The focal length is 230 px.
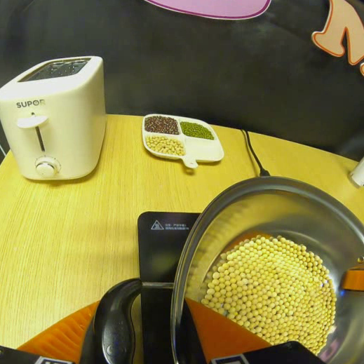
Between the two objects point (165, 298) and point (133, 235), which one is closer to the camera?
point (165, 298)

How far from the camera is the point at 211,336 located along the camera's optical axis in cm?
8.5

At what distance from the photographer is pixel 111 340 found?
0.274 ft

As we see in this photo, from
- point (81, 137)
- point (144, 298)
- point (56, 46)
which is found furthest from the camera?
point (56, 46)

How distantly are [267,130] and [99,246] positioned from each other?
522 millimetres

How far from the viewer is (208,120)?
1.705 ft

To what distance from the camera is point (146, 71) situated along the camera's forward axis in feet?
1.316

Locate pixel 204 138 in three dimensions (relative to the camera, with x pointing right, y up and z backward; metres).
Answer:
(0.047, 0.100, -0.444)

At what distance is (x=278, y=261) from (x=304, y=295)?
0.062m

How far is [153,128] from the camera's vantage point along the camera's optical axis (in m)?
0.424

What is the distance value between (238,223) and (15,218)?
0.268 m

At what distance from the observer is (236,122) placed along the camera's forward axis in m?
0.531

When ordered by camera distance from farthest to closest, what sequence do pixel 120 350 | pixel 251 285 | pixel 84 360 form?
pixel 251 285, pixel 120 350, pixel 84 360

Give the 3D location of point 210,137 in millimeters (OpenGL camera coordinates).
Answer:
(61, 103, -452)

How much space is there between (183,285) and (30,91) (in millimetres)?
256

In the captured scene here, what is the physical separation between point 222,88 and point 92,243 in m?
0.431

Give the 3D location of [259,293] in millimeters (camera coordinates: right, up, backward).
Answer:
(83, -122, -190)

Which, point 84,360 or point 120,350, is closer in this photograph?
point 84,360

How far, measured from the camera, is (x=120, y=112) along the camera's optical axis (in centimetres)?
46.4

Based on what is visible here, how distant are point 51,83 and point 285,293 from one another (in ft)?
1.188

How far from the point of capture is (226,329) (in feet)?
0.302

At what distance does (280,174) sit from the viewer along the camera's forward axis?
0.451 meters

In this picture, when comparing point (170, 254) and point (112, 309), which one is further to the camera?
point (170, 254)
